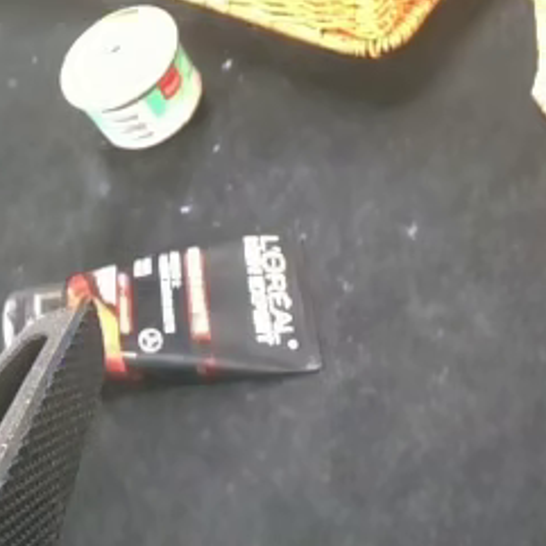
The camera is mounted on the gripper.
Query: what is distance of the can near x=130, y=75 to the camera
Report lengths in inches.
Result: about 14.5 inches
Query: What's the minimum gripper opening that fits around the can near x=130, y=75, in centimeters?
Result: about 7.5 centimeters
